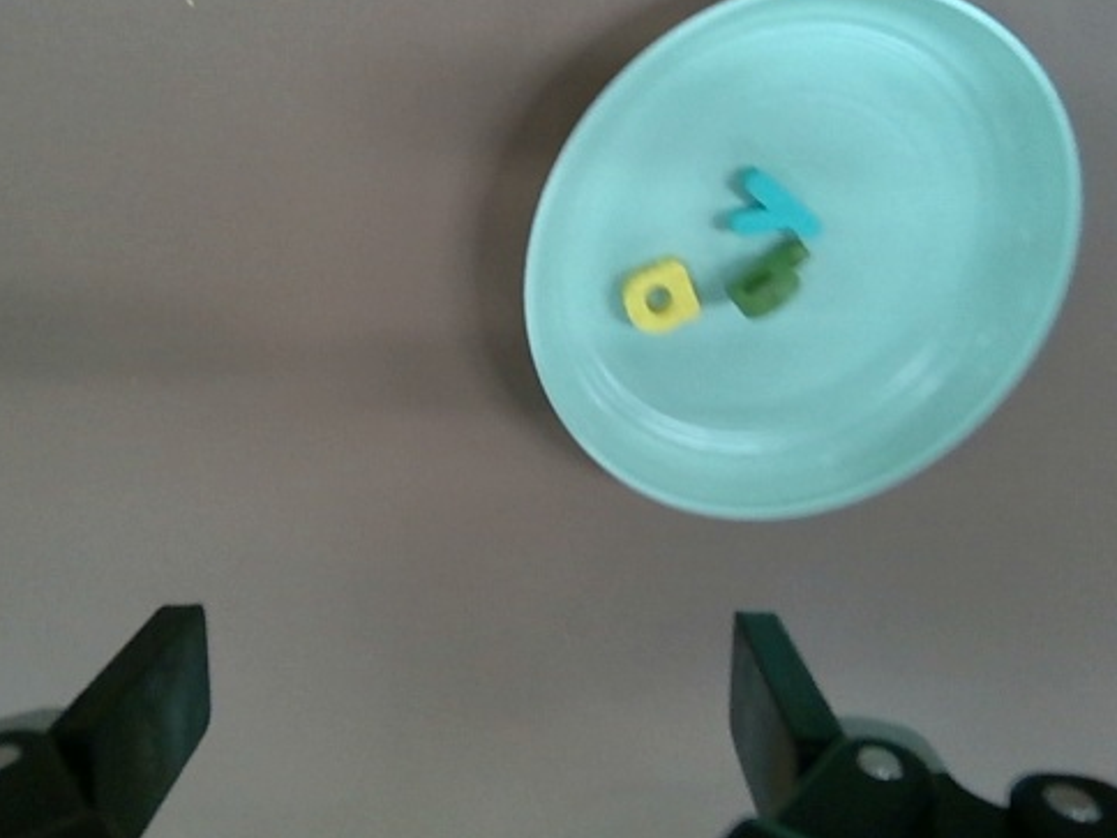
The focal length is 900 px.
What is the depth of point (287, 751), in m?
0.40
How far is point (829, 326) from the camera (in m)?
0.34
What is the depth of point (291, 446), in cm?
33.4
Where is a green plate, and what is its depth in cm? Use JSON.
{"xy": [878, 442], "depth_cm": 35.3}
